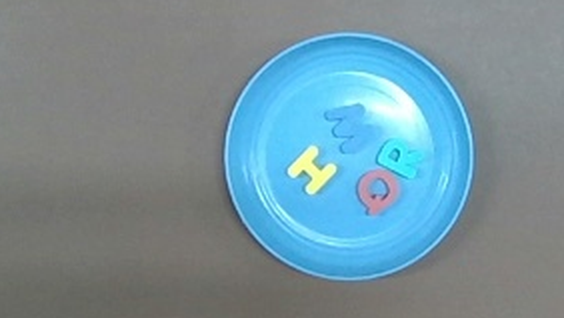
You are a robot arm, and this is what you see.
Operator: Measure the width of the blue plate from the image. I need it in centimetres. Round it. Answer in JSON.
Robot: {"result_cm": 20}
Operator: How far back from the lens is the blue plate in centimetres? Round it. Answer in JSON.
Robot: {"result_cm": 63}
